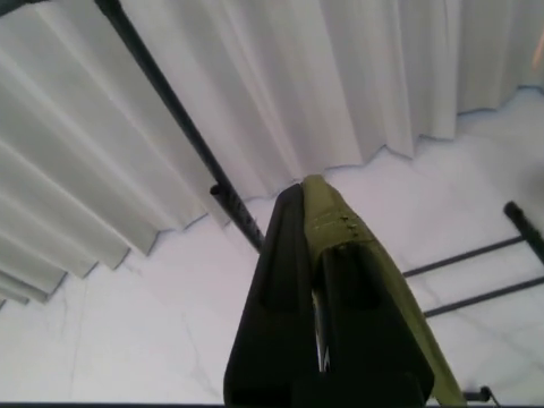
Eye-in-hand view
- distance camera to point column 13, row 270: 156.3 cm
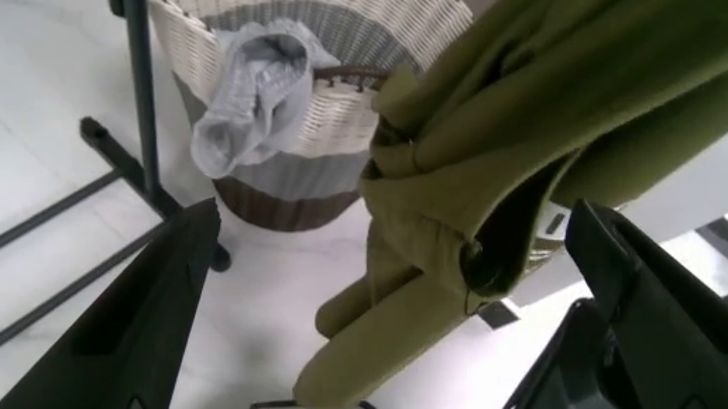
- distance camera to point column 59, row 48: 98.8 cm
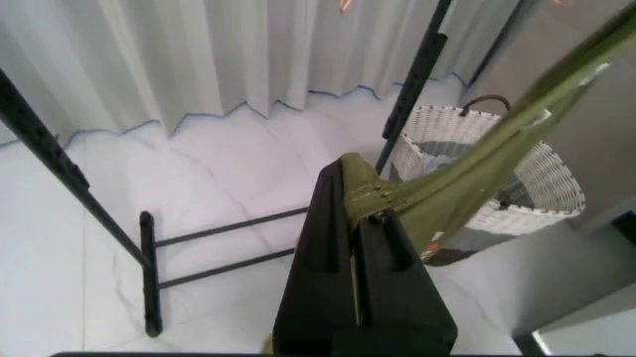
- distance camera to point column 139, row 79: 113.9 cm
